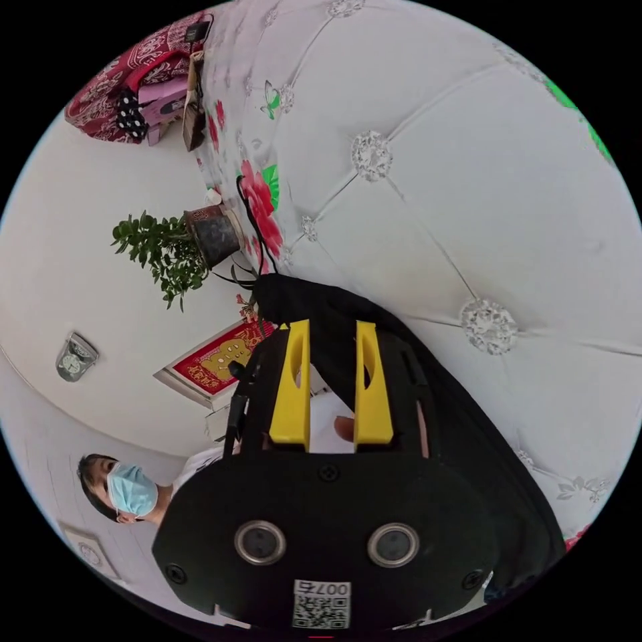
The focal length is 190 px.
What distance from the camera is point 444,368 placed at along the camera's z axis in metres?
0.173
